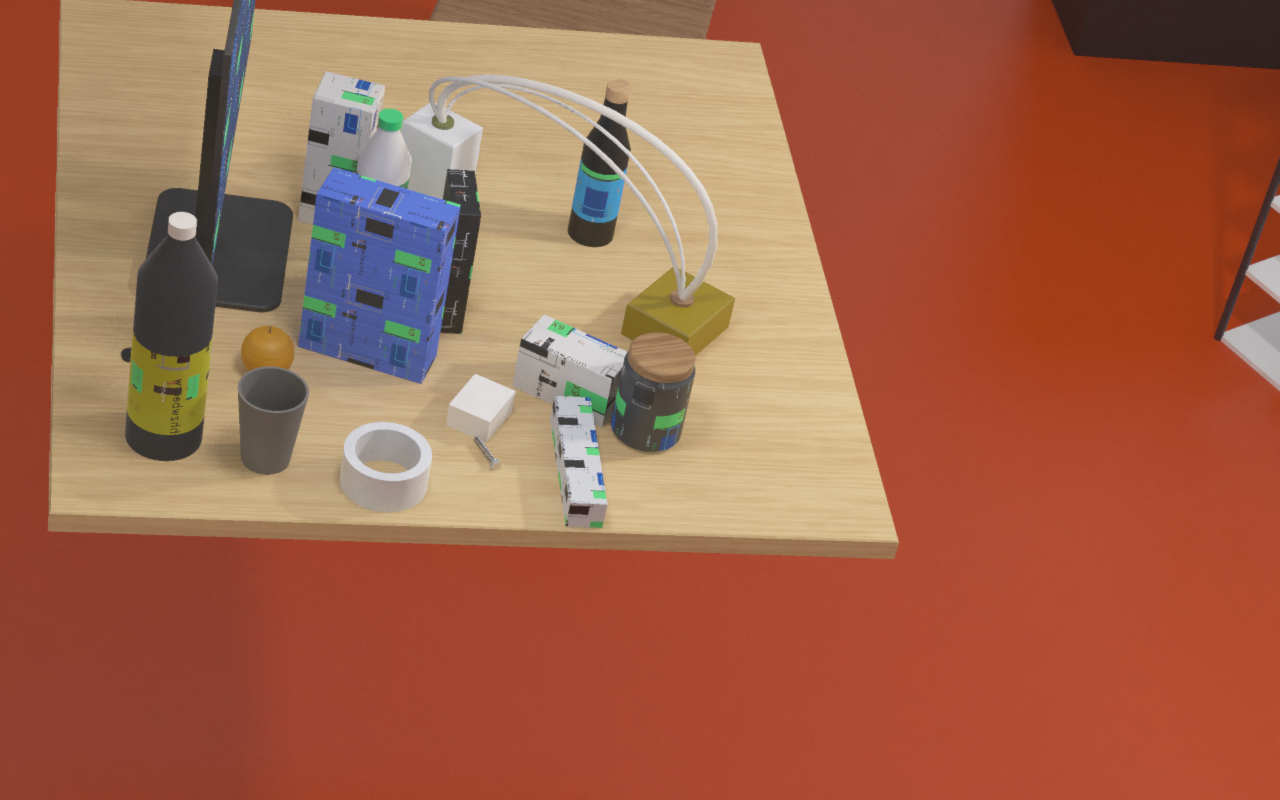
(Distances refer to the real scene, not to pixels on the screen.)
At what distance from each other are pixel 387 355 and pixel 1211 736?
5.411ft

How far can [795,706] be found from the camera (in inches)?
180.48

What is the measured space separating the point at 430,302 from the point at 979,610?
59.29 inches

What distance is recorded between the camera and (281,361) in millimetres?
3611

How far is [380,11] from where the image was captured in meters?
5.826

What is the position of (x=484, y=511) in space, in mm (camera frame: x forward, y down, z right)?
(3527, 128, -178)

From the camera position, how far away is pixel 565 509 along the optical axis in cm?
353.4

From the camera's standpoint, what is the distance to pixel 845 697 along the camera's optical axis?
4616mm

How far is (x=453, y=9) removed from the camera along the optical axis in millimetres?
5029

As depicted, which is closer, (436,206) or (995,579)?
(436,206)

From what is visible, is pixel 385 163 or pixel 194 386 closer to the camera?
pixel 194 386

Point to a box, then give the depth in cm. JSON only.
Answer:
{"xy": [578, 462], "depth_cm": 356.1}

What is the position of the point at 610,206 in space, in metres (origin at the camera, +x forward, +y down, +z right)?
(3.909, -0.246, -0.037)

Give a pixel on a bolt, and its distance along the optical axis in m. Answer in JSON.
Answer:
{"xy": [487, 454], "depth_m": 3.589}

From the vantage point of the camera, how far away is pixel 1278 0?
19.973 feet

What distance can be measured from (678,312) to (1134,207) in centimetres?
215.6

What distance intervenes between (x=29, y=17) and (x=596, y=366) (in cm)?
234.0

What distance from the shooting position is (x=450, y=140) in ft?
12.675

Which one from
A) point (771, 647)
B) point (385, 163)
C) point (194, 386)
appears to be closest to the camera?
point (194, 386)
